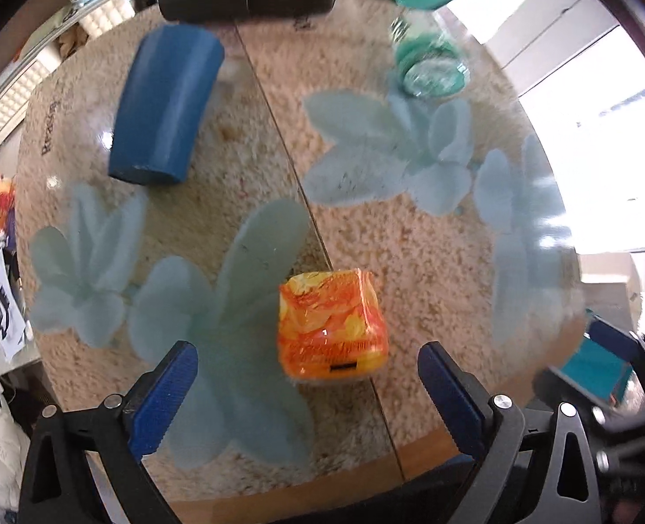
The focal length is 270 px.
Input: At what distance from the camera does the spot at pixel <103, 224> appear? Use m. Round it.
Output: 0.17 m
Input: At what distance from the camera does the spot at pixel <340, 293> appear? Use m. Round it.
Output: 0.14 m
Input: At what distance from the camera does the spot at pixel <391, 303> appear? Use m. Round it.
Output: 0.20 m
